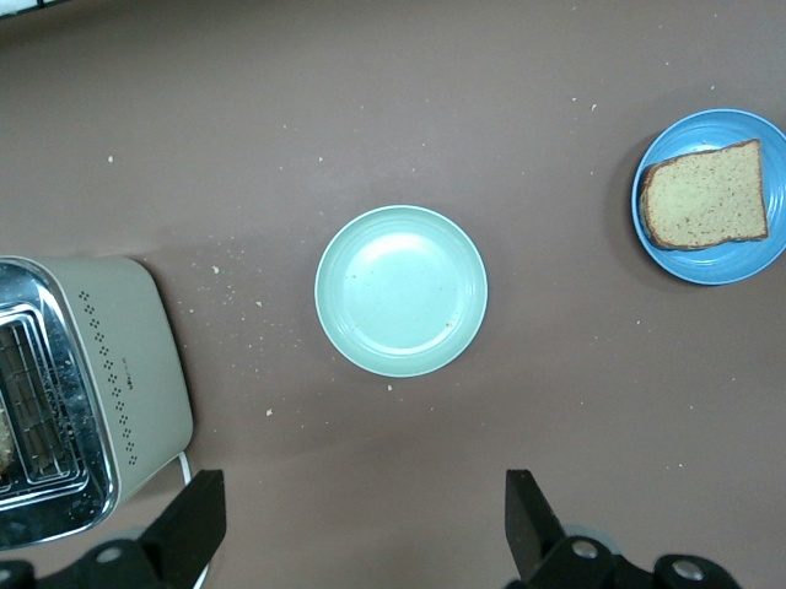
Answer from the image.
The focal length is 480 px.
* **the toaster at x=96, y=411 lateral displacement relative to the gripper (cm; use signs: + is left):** +24.5
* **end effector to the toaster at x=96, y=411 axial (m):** 0.232
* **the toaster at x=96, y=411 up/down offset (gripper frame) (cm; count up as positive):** -5.4
